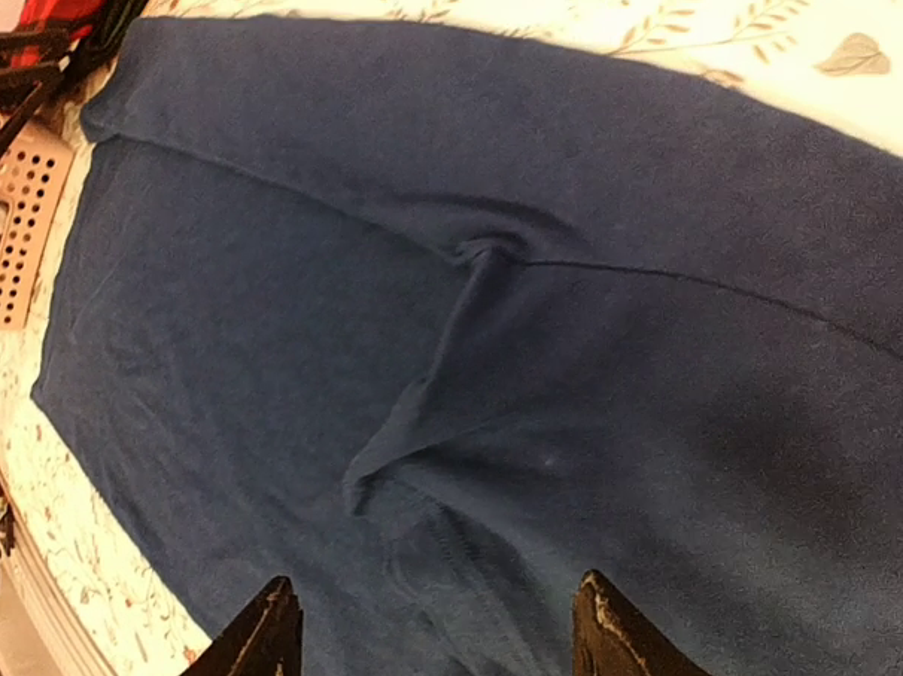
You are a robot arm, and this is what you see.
how far ahead of the gripper tips is the navy garment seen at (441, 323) along its axis
Use inches.
3.8 in

In the image from the wrist camera, what shift lines the gripper up on the navy garment? Use inches.
right: 0.1 in, then up: 0.7 in

